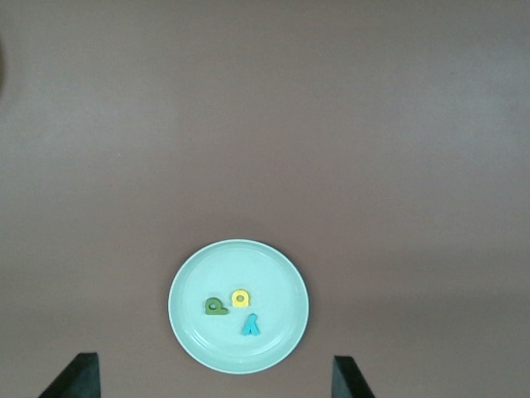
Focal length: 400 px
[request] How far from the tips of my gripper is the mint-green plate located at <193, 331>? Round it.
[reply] 0.44 meters
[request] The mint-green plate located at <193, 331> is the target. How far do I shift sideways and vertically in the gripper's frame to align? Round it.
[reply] left by 0.06 meters, down by 0.15 meters
